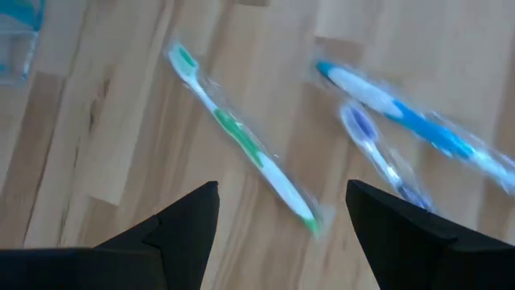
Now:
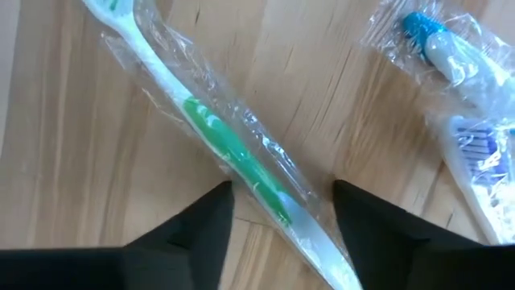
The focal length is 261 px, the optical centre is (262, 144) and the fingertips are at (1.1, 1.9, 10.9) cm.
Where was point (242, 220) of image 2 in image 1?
[241, 172]
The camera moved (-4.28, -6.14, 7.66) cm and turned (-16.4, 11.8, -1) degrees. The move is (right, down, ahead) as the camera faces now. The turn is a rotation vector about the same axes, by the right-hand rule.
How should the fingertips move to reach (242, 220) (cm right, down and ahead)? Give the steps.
Match in image 1: (241, 172)
Lens distortion: small
Corrected for the turn = (241, 172) rotated by (16.4, -11.8, 1) degrees = (184, 95)
Parallax in y = 95 - 220 = -125 px
Pixels from centre = 95 - 144 = -49 px
Depth = (focal length · move down - pixels from centre · move ahead) / parallax = (261 · (-6.14) - (-49) · 7.66) / (-125) = (-1602.54 - (-375.34)) / (-125) = -1227.2 / (-125) = 9.8 cm
Right of the camera = (x - centre x) · depth / focal length = (242 - 262) · 9.8 / 261 = -0.8 cm
Down from the camera = (y - centre y) · depth / focal length = (220 - 144) · 9.8 / 261 = 2.9 cm
Offset = (right, down, depth) - fingertips = (-0.8, 2.9, 9.8) - (1.1, 1.9, 10.9) = (-1.9, 1.0, -1.1) cm
Is that point where the fingertips would close? yes
